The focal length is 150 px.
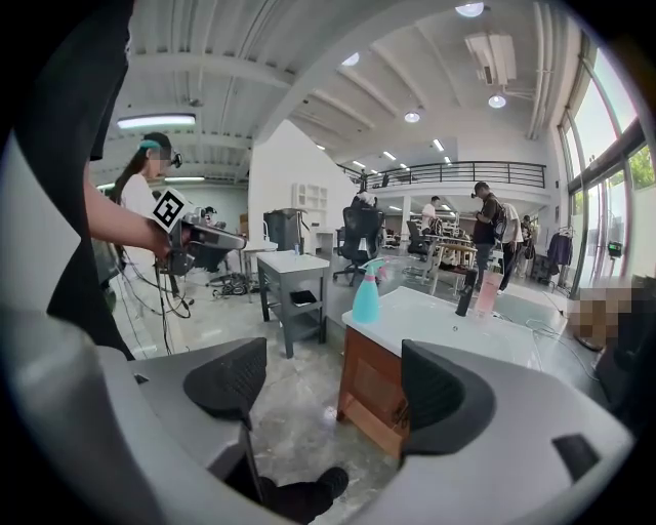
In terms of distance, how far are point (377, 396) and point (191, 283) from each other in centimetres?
380.9

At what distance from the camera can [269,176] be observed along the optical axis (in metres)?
2.92

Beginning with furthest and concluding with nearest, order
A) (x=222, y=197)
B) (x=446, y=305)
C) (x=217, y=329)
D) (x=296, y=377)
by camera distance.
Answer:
(x=222, y=197)
(x=217, y=329)
(x=296, y=377)
(x=446, y=305)

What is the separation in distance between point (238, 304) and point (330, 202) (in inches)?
147.74

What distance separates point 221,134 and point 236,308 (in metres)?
3.40

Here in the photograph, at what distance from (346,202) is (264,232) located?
121.00 inches

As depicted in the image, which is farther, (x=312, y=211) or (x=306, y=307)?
(x=312, y=211)

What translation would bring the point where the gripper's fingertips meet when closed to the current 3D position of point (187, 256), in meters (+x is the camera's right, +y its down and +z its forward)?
(-0.283, -0.068, 0.144)

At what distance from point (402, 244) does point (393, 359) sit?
6893mm

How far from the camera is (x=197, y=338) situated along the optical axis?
48.97 inches

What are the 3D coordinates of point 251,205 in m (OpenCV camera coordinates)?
(-1.553, -1.164, 2.795)

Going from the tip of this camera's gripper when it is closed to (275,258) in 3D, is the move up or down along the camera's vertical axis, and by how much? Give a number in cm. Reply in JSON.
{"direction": "up", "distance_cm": 10.0}

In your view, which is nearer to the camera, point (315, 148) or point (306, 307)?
point (306, 307)

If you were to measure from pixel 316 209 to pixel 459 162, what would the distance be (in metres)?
5.62

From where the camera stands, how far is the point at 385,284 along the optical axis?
2.22 m

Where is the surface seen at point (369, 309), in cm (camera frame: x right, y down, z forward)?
(12.0, 13.6, 45.3)

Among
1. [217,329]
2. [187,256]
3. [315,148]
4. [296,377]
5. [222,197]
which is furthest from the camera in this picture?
[222,197]

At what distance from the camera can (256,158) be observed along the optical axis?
2.54 m

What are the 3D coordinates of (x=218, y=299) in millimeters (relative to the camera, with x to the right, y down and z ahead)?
(-1749, 565, 2119)

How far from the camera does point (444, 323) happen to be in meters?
0.46

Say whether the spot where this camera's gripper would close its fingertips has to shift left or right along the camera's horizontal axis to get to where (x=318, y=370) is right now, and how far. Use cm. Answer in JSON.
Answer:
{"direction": "left", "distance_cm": 8.5}

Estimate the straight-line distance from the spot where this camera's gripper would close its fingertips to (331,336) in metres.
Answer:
1.40

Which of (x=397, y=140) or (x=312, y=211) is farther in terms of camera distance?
(x=397, y=140)

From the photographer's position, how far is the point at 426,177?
17.666ft

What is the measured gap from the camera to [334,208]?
4674 mm

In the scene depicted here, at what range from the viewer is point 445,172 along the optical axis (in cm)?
467.4

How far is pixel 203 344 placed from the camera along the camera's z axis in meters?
1.20
